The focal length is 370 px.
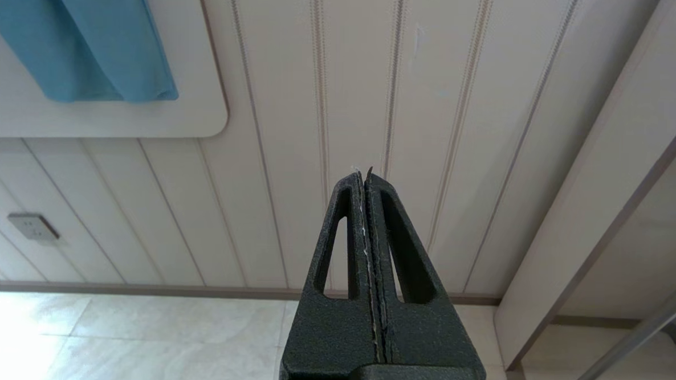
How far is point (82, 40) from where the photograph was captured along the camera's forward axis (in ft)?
1.748

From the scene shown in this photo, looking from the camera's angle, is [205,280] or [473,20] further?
[205,280]

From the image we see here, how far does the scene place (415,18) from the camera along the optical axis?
1.786 ft

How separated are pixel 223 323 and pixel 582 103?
0.949 m

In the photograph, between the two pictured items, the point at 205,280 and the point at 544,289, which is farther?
the point at 205,280

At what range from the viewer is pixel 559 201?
706mm

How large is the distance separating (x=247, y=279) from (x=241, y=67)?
1.988 feet

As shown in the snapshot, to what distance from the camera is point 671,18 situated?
474 mm

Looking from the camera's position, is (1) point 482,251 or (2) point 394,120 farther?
(1) point 482,251

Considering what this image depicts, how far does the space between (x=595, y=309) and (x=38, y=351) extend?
147.7 centimetres

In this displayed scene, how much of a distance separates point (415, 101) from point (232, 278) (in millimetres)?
679

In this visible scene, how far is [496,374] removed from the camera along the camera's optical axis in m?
0.898

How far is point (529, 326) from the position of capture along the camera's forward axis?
79.7cm

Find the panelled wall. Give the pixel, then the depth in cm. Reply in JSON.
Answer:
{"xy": [318, 102], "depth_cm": 63.8}

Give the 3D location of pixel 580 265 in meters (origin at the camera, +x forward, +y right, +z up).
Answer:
(0.627, 0.408, -0.128)

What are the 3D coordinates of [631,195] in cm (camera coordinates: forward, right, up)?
(51.9, 40.6, -0.7)

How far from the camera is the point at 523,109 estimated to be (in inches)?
25.20

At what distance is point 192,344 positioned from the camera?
0.941 metres
